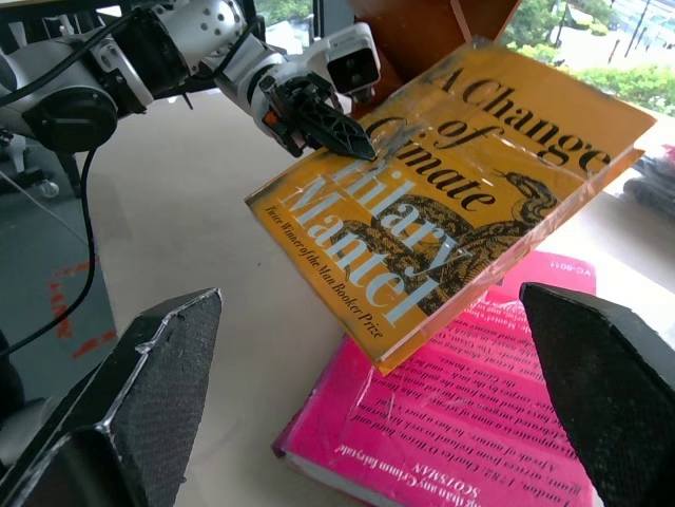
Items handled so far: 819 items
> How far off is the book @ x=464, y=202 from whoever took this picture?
about 239 millimetres
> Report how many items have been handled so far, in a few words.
819 items
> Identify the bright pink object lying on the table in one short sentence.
It is a book lying with its text-covered pink cover facing up.
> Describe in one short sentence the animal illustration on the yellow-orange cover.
It shows a dark, patterned snake in coils.
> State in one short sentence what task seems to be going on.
A robot arm seems to be picking up or moving a book.
